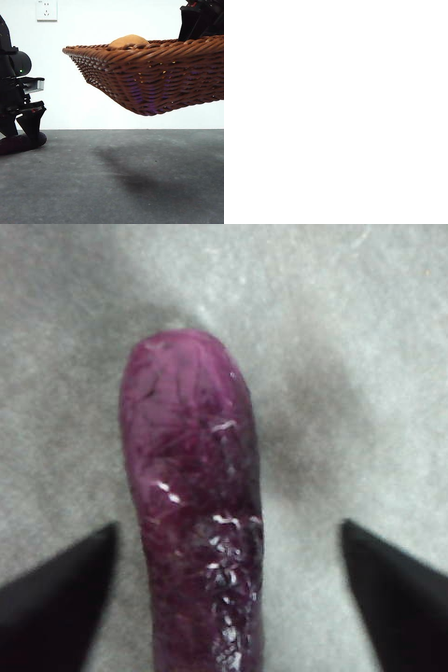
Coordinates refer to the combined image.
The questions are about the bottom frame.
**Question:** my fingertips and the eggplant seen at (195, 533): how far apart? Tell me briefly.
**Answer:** The eggplant seen at (195, 533) is located 1.0 in from the end effector's fingertips.

